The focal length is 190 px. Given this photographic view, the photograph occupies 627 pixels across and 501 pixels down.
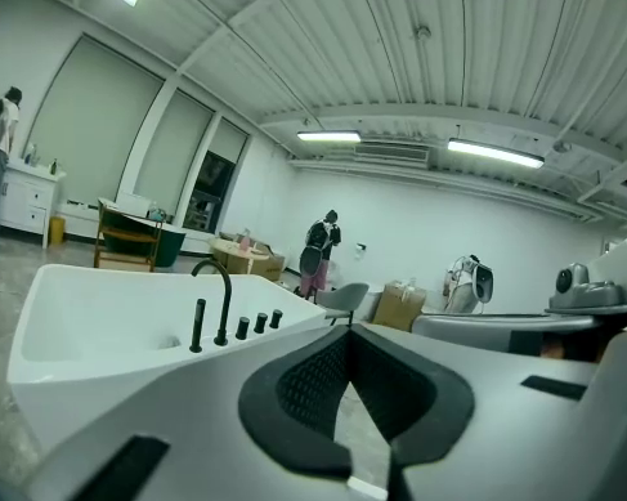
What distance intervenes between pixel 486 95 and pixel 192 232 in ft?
14.605

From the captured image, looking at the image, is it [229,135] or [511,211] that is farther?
[229,135]

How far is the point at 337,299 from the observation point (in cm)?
149.1

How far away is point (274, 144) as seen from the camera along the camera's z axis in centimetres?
388.0

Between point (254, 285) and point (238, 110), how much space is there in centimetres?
298.6

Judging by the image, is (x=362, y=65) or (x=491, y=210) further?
(x=491, y=210)

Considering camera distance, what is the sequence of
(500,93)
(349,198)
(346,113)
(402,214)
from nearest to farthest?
1. (500,93)
2. (346,113)
3. (402,214)
4. (349,198)

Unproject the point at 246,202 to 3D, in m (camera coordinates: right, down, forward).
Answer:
(-1.353, -0.933, 3.789)

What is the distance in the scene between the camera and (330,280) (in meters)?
3.562

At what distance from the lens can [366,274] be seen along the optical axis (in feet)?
11.353

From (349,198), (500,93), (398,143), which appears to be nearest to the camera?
(500,93)

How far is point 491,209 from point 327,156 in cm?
327.0

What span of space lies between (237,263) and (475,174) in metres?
4.219

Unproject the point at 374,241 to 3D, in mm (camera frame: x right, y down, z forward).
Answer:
(1102, -159, 3429)

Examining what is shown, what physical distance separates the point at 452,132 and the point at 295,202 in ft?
11.208

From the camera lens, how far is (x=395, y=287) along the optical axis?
247.5 cm

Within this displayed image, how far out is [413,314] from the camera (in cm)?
229.9

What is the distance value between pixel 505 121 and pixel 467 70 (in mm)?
681

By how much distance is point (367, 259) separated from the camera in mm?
3466

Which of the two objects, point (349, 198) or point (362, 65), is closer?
point (362, 65)

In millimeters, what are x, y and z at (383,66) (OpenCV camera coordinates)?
(614, -1803, 1345)

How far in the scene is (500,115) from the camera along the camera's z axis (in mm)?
1137

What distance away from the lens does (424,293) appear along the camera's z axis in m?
2.544
